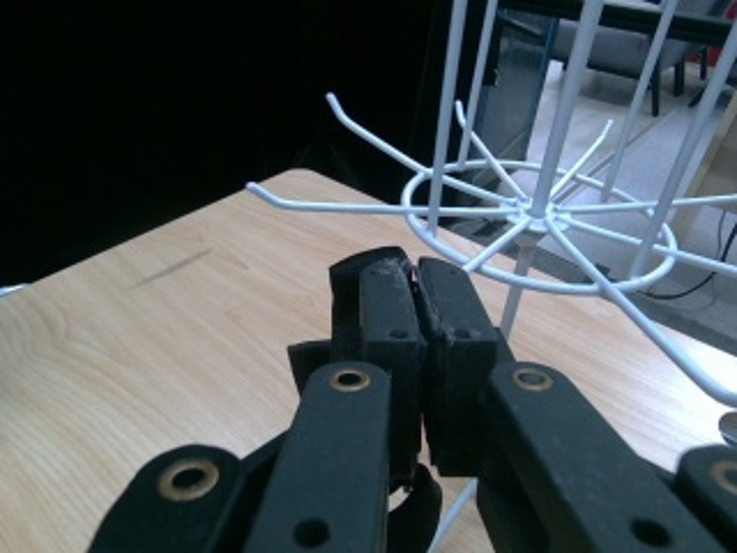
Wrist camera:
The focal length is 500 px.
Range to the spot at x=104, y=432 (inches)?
13.3 inches

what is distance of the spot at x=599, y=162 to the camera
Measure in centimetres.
227.8 centimetres

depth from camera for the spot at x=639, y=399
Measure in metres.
0.378 metres

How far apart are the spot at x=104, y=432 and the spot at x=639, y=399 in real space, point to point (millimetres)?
387 millimetres

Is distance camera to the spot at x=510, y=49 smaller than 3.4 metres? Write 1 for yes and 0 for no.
1

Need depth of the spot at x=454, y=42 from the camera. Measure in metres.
0.138 metres

